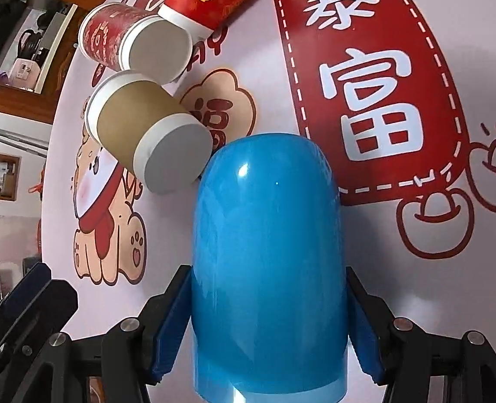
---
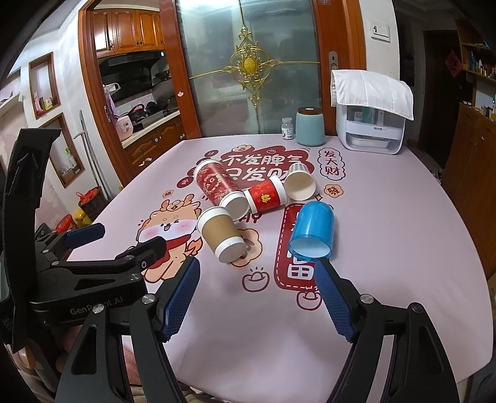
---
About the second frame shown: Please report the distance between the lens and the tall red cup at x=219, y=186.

The camera is 15.5 inches from the tall red cup at x=219, y=186.

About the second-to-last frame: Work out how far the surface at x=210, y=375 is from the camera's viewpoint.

Approximately 3.3 inches.

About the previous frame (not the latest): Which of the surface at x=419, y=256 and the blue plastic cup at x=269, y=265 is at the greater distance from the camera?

The surface at x=419, y=256 lies farther out.

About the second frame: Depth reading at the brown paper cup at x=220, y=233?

About 12.2 inches from the camera.

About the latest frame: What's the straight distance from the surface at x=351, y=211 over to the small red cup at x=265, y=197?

They're about 7.6 inches apart.

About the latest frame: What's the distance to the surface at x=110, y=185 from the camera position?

It's about 52.4 inches away.

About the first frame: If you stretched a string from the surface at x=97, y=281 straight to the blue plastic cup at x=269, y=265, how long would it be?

My estimate is 10.9 inches.

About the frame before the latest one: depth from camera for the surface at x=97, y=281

10.8 inches or so.

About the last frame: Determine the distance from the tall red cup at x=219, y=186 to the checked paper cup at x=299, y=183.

Roughly 6.9 inches in a straight line.

